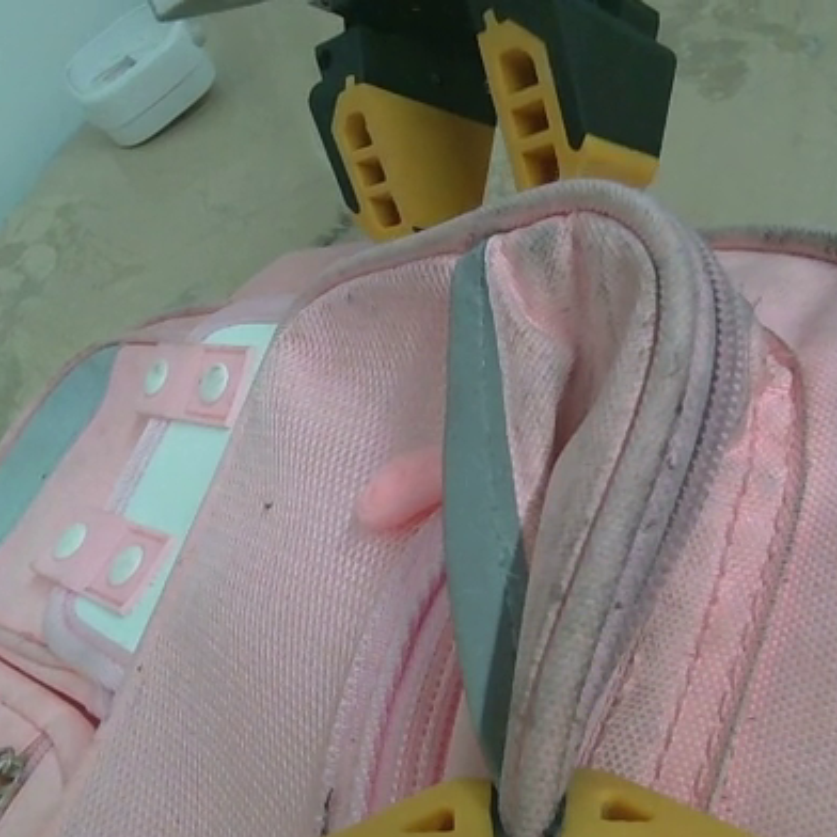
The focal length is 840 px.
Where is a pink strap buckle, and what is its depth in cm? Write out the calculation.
Location: (107, 556)
Edges: (83, 595), (120, 517)
Size in pixels = sqrt((120 - 83)^2 + (595 - 517)^2) = 86 px
Physical size: about 2.5 cm
Distance from the camera = focal length * physical size / size in pixels = 840 * 2.5 / 86 = 24.4 cm
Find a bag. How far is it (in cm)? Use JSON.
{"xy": [771, 528], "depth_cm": 13.4}
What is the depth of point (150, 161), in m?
0.549
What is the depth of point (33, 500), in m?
0.272
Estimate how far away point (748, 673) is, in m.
0.124
